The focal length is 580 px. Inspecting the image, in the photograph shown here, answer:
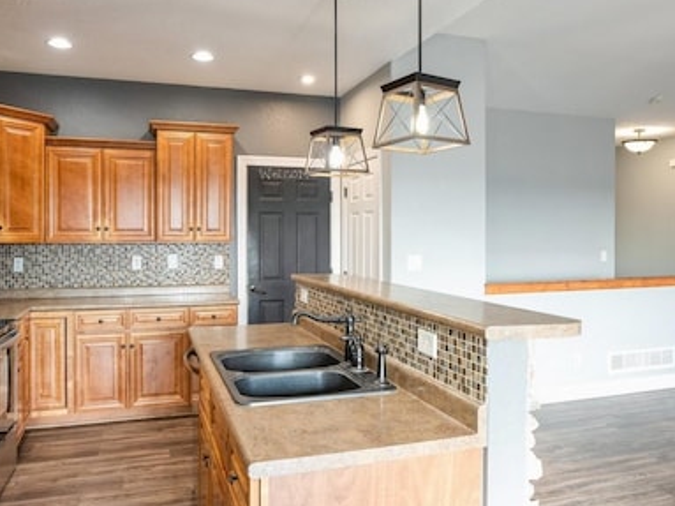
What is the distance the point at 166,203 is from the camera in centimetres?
473

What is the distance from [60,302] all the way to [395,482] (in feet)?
12.2

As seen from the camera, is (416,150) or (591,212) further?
(591,212)

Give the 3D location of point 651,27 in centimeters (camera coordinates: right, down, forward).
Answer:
(250, -180, 458)

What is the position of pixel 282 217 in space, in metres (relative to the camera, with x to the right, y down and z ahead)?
(-0.49, -0.32, 5.25)

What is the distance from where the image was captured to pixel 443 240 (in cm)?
431

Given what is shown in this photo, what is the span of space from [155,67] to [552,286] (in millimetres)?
3700

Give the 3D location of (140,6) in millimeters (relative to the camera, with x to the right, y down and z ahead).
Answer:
(-1140, -1427, 3327)

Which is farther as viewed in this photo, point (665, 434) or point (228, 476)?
point (665, 434)

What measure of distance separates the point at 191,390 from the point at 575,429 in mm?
2900

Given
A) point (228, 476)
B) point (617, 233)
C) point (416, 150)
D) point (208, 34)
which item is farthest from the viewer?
point (617, 233)

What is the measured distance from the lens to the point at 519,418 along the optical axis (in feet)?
5.40

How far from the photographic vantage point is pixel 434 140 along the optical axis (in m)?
2.03

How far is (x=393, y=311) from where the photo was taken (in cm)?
218

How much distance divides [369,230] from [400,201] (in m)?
0.51

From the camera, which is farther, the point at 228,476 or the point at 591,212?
the point at 591,212

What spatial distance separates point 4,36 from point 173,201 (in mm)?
1626

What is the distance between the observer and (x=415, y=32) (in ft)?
12.3

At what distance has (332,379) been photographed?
232cm

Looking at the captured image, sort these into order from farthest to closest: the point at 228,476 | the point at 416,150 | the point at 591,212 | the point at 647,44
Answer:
the point at 591,212 > the point at 647,44 > the point at 416,150 > the point at 228,476

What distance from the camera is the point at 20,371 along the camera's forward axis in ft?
12.9

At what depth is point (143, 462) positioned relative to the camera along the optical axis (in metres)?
3.65

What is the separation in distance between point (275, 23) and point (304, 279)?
1.61 m
